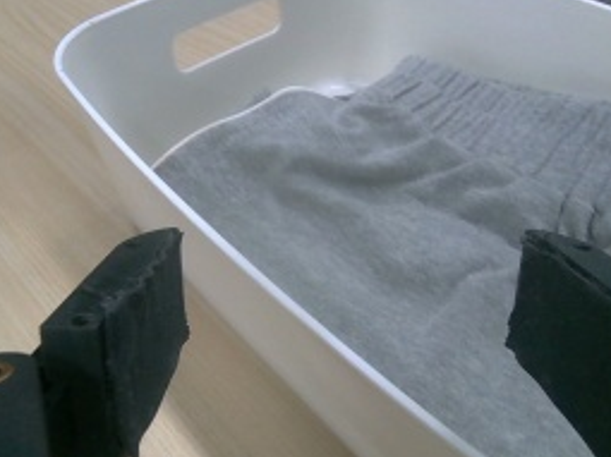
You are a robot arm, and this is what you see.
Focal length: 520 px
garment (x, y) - (418, 214)
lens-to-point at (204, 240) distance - 147 millimetres
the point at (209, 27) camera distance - 408 millimetres
